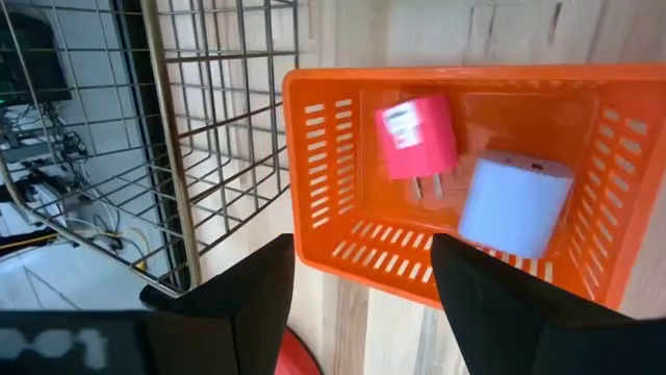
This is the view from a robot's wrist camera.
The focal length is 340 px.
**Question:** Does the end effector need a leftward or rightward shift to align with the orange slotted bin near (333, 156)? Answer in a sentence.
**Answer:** The orange slotted bin near (333, 156) is positioned to the gripper's left.

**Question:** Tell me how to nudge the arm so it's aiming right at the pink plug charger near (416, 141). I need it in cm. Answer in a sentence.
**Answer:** The lateral and vertical move bringing the gripper in line with the pink plug charger near (416, 141) is 3.0 cm right and 2.2 cm up.

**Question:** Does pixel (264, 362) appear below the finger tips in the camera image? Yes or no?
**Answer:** Yes.

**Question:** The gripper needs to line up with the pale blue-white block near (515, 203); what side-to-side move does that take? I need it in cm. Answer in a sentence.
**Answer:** The horizontal offset in the image from the tool tip to the pale blue-white block near (515, 203) is 7.5 cm right.

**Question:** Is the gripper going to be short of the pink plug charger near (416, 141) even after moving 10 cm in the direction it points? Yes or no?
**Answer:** no

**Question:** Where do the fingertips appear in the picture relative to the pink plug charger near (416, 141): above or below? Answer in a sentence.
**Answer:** The fingertips appear below the pink plug charger near (416, 141) in the picture.

